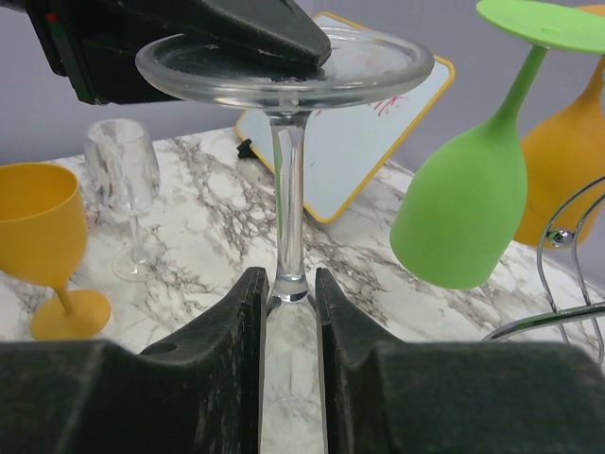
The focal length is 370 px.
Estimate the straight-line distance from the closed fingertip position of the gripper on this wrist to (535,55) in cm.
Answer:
16.8

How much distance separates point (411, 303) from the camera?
0.479 metres

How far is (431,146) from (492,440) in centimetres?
74.2

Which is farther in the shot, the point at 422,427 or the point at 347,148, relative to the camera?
the point at 347,148

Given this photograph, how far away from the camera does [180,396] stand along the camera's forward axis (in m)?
0.051

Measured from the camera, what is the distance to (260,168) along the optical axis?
27.01 inches

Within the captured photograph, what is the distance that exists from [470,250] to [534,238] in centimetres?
10.8

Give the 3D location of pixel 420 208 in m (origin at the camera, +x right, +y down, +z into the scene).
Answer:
(0.077, -0.014, 0.248)

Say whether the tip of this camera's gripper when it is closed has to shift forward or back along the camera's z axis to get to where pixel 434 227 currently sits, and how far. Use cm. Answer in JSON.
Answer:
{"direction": "forward", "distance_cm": 9.4}

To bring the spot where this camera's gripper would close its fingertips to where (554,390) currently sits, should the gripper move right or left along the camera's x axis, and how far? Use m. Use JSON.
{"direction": "right", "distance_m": 0.026}

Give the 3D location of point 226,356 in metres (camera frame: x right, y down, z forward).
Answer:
(-0.017, 0.027, 0.078)

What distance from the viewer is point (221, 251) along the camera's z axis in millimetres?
504

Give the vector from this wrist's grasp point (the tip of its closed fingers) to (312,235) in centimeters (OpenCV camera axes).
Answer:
(1.6, -1.2, 40.9)

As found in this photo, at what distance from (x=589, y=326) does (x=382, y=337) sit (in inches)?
22.13

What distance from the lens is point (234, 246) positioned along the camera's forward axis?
1.688ft

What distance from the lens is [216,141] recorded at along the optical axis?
745 millimetres

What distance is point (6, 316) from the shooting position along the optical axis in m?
0.385

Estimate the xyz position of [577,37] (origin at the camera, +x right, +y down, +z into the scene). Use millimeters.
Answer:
(128, -90, 172)

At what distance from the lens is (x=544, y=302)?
51.5 centimetres

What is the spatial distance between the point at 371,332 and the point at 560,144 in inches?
10.94

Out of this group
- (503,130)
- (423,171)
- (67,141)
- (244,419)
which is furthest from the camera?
(67,141)

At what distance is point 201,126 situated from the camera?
2.647 ft

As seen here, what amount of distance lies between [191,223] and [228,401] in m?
0.486

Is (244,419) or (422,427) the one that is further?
(244,419)

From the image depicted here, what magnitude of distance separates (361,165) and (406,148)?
27.4cm

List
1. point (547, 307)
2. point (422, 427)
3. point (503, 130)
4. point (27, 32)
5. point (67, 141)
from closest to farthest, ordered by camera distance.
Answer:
point (422, 427), point (503, 130), point (547, 307), point (27, 32), point (67, 141)

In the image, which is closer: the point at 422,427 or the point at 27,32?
the point at 422,427
